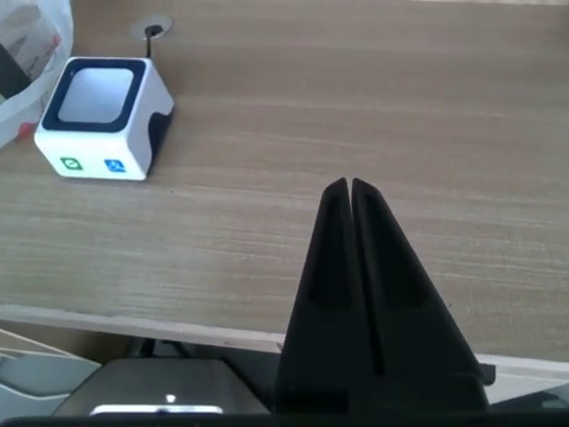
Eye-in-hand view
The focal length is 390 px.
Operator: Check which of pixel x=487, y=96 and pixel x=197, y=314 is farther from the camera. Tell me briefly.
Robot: Looking at pixel x=487, y=96 and pixel x=197, y=314, the one further back is pixel x=487, y=96.
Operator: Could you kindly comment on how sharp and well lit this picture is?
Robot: The picture is slightly soft, with fairly even, muted light on the table and very dark black areas in the foreground.
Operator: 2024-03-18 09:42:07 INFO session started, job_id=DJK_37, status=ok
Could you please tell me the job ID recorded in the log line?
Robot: The job ID is DJK_37.
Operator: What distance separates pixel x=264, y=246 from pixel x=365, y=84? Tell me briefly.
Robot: The direct distance between pixel x=264, y=246 and pixel x=365, y=84 works out to 9.6 in.
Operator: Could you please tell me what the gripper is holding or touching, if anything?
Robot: The gripper's fingers are closed together and don't appear to be holding anything.
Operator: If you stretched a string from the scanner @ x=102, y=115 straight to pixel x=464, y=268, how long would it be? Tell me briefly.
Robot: The 3D distance between the scanner @ x=102, y=115 and pixel x=464, y=268 comes to 14.5 in.
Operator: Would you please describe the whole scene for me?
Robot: A black gripper points over a light brown wood-grain tabletop, most of which is clear. Toward the upper left sits a white, box-shaped device with a dark-framed top and small green and blue stickers, next to a white plastic bag at the edge of the view. Below the near edge of the table, a dark grey object and some pale cables can be seen.
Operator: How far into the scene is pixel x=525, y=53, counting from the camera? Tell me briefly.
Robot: Along the camera's viewing axis, pixel x=525, y=53 is 18.7 in out.
